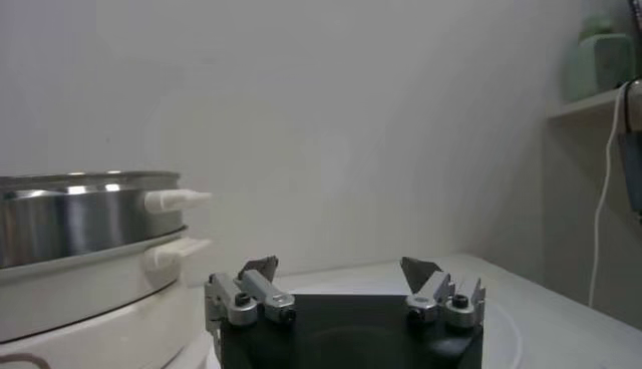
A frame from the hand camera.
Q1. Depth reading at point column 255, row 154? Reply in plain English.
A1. It's 69.3 centimeters away.

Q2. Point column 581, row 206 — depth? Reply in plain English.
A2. That's 77.4 centimeters.

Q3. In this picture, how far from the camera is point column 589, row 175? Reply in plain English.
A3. It's 77.3 centimeters away.

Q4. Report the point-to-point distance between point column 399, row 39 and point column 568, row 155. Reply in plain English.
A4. Around 48.2 centimeters, point to point.

